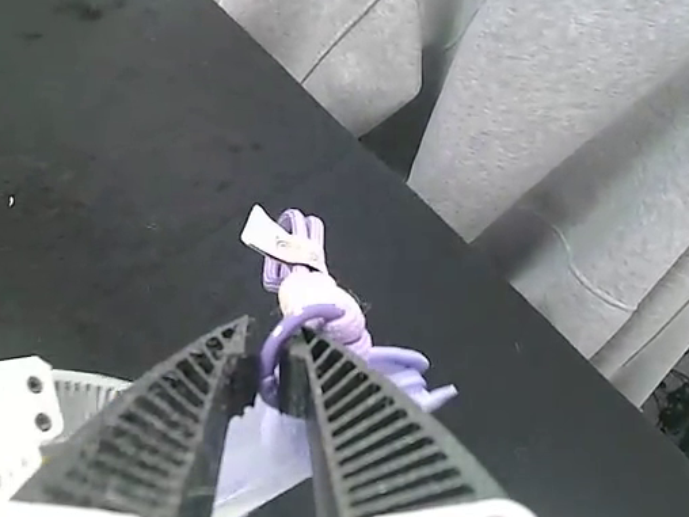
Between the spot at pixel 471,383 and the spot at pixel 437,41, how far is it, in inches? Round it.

13 in

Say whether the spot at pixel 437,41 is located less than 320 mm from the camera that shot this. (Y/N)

N

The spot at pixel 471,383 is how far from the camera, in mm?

Looks like 431 mm.

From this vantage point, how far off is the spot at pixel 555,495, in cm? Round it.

Somewhere near 41 cm.

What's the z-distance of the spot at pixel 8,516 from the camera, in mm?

Its depth is about 75 mm.

